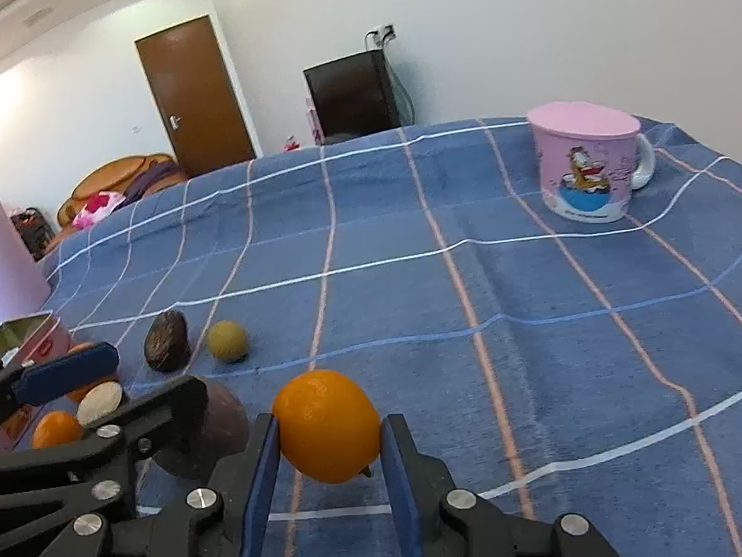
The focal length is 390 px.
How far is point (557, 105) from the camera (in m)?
0.261
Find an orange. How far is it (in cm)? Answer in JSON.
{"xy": [330, 424], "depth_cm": 11.6}
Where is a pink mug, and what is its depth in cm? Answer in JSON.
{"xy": [585, 145], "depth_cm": 21.5}
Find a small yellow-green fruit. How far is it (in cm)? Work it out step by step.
Location: (226, 338)
Opposite edges: (227, 320), (227, 362)
Span in the image = 362 - 320 = 42 px
Actual span: about 2.5 cm
Depth = focal length * actual span / span in the image = 390 * 2.5 / 42 = 23.2 cm
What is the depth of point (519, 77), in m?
0.903
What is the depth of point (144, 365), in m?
0.256
